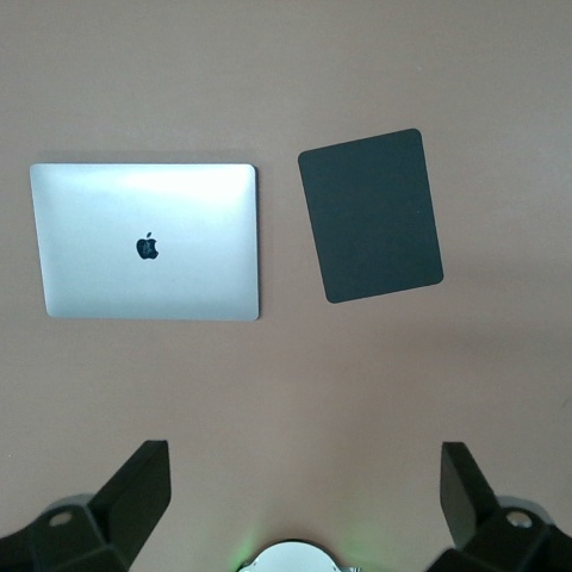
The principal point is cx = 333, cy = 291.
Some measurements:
### Output the position of the silver laptop relative to the camera: x, y, z in cm, axes x right, y down, z forward.
(-25.8, -6.7, 62.4)

